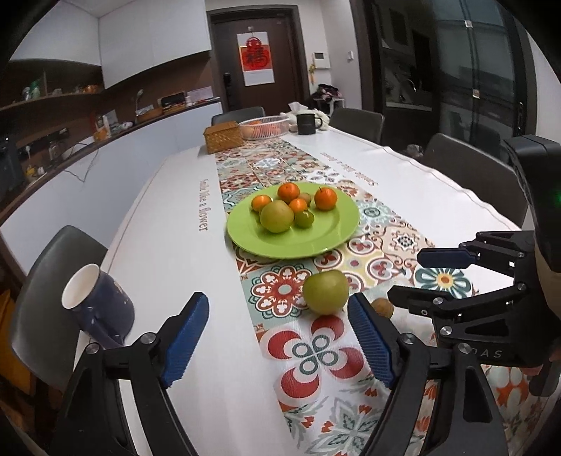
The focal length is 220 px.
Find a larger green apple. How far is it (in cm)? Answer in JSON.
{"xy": [276, 216], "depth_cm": 31.1}
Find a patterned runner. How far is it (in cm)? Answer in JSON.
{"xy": [305, 354], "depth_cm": 19.0}
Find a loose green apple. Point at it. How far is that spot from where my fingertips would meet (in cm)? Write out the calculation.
Where the fingertips would meet: at (277, 294), depth ~ 13.1 cm
Loose green apple: at (326, 292), depth ~ 19.9 cm
Forward = object depth - fingertip depth = 19.9 - 13.1 = 6.8 cm
Right of the fingertips ~ 4.7 cm
Down from the fingertips ~ 1.7 cm
Total distance = sqrt(forward**2 + right**2 + down**2) = sqrt(6.8**2 + 4.7**2 + 1.7**2) = 8.4 cm
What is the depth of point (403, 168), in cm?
50.7
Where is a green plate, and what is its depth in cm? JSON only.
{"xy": [315, 242], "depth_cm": 29.5}
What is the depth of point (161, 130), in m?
1.51
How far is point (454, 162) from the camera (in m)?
0.43
